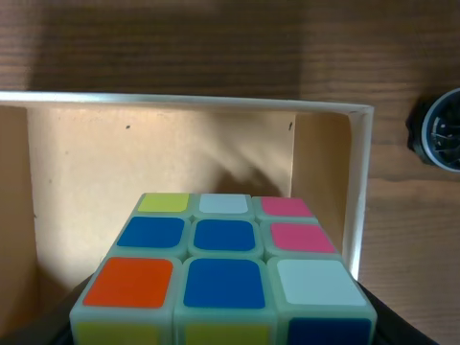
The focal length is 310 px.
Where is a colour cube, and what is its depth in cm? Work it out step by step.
Position in the image: (327, 315)
Endpoints: (275, 300), (368, 300)
Apparent size = 368 - 275 = 93 px
Actual size ≈ 1.9 cm
Depth = focal length · actual size / apparent size = 310 · 1.9 / 93 = 6.3 cm
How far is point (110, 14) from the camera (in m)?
0.199
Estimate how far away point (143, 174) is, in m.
0.214
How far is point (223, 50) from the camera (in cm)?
20.3
